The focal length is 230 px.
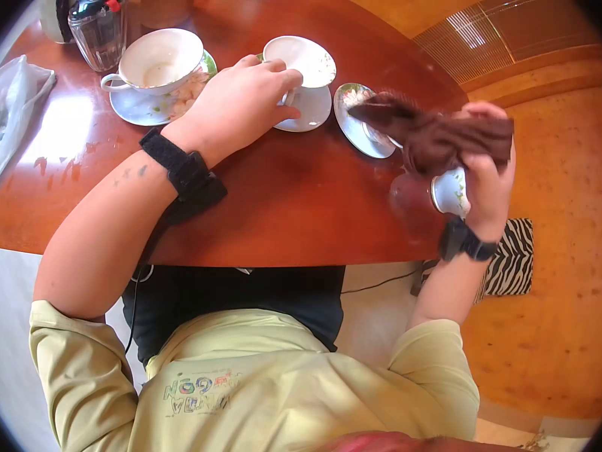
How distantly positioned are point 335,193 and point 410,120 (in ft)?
0.518

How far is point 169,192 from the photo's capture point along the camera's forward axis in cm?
17.5

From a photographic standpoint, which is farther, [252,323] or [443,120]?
[252,323]

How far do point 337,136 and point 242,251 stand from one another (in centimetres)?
24.3

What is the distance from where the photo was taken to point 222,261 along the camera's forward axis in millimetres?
263

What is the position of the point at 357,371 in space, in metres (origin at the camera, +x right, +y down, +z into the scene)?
(0.077, 0.197, 0.263)

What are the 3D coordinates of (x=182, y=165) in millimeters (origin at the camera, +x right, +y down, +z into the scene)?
(-99, -51, 171)

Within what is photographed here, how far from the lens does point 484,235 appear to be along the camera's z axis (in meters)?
0.233

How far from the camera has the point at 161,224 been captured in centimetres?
24.2

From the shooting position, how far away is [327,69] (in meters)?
0.279

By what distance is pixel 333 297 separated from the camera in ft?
1.872

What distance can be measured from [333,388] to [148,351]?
0.334 metres

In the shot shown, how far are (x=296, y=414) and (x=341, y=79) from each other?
1.747 ft

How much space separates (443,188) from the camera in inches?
16.98

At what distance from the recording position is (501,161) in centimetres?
16.2

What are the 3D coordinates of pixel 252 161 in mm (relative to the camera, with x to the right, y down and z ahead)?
(-63, -84, 292)

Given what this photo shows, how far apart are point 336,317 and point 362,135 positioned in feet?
1.421

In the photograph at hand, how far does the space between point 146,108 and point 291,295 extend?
44.0cm

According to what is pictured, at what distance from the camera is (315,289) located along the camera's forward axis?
1.757ft
